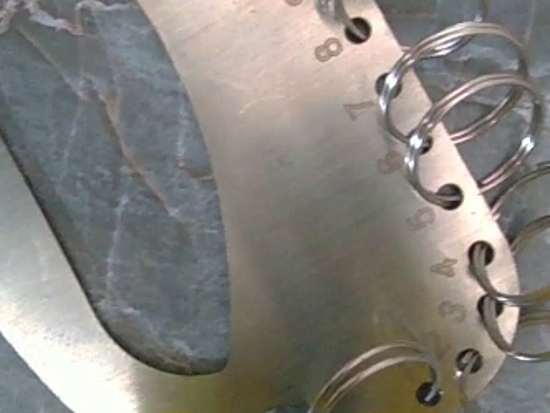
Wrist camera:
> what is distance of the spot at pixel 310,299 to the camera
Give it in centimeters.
10.6 centimeters
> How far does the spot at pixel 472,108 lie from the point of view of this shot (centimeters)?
10.4 centimeters
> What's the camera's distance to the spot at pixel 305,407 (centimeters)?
10.8 centimeters
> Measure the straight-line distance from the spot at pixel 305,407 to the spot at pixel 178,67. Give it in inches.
2.4 inches
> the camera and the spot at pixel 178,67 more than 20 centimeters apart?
no
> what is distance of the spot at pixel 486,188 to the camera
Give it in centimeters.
10.4 centimeters
